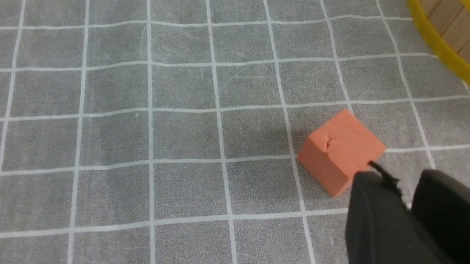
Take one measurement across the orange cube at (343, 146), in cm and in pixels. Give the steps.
Real span ≈ 4.6 cm
Endpoints: (313, 176), (364, 126)
Span in pixels = sqrt((364 - 313)^2 + (176 - 126)^2) = 71 px
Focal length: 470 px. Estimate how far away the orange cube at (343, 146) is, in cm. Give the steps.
Depth = focal length * real span / span in pixels = 470 * 4.6 / 71 = 30.5 cm
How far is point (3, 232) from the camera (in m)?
0.277
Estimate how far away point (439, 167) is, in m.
0.324
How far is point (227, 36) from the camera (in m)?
0.368
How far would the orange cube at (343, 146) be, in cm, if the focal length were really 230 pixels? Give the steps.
Depth = focal length * real span / span in pixels = 230 * 4.6 / 71 = 14.9 cm
